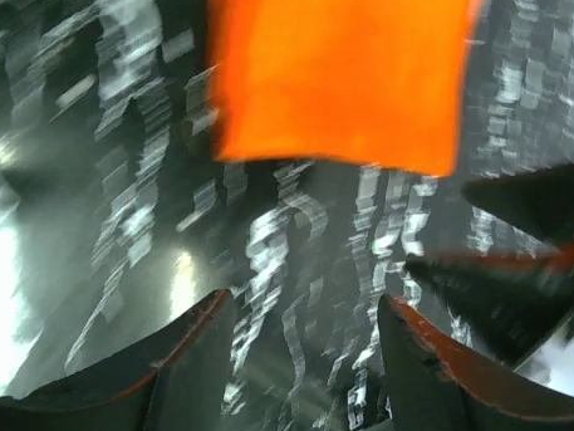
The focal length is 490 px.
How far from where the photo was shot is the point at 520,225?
1.038ft

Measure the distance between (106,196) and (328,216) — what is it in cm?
16.6

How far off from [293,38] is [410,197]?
196mm

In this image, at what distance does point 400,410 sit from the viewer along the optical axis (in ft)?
0.39

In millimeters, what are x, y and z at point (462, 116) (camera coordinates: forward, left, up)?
(465, -169, 95)

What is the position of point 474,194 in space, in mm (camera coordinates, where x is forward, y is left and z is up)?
(327, -127, 14)

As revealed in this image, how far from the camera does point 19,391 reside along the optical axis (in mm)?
242

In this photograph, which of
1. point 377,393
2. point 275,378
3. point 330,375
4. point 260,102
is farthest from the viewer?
point 377,393

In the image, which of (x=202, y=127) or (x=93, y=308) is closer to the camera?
(x=93, y=308)

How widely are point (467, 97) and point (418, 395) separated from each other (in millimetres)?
425

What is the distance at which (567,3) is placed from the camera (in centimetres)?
57.7

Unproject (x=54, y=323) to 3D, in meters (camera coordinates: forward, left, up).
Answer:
(0.248, 0.117, -0.054)

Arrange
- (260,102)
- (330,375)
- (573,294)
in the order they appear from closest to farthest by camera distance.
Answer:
(573,294), (260,102), (330,375)

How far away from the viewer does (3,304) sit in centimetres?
23.2

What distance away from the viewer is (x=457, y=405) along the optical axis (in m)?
0.07

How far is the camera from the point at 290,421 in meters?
0.38

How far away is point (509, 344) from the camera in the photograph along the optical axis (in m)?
0.24

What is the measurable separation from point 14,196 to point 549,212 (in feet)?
0.97

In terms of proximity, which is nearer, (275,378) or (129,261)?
(129,261)

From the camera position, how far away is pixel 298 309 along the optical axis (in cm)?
36.1

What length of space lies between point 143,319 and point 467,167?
353 millimetres

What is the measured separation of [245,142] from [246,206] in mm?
48

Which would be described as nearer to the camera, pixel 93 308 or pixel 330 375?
pixel 93 308
